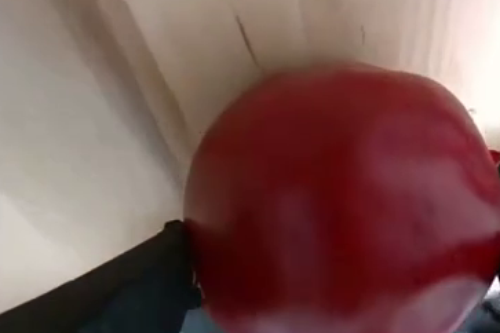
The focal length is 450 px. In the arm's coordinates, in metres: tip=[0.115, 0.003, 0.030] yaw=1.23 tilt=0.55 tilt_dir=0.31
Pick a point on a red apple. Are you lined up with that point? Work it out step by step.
Red apple: pixel (346, 208)
Going straight down, the gripper lands at: (288, 119)
Error right in the image ≈ -0.008 m (measured parallel to the ground, though from here the point appears right of the landing spot)
Error up in the image ≈ 0.026 m (measured parallel to the ground, though from here the point appears below the landing spot)
Image right, in the arm's axes = (cos(yaw), sin(yaw)) = (cos(1.23), sin(1.23)) = (0.334, 0.942)
Image up, in the arm's axes = (-sin(yaw), cos(yaw)) = (-0.942, 0.334)
Move = error right × image right + error up × image up = -0.008 × (0.334, 0.942) + 0.026 × (-0.942, 0.334) = (-0.027, 0.001) m
Target = tip + move = (0.115, 0.003) + (-0.027, 0.001) = (0.088, 0.004) m
Distance to move = √((-0.027)² + 0.001²) = 0.027 m
Lined up (within 0.02 m)? 0.027 ≥ 0.02, so no
